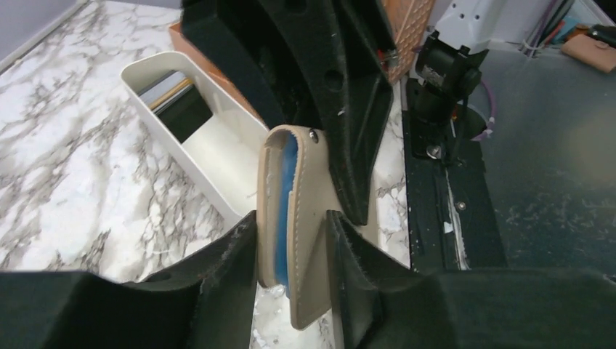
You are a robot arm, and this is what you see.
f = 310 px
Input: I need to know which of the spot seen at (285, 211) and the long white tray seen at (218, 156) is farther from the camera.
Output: The long white tray
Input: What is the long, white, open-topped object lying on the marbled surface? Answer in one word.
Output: Tray
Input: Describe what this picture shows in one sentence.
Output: A black robotic gripper holds a tan, folded item with a blue interior above a marble-patterned surface, with a white tray and an orange-brown basket behind it and black machinery off to the right.
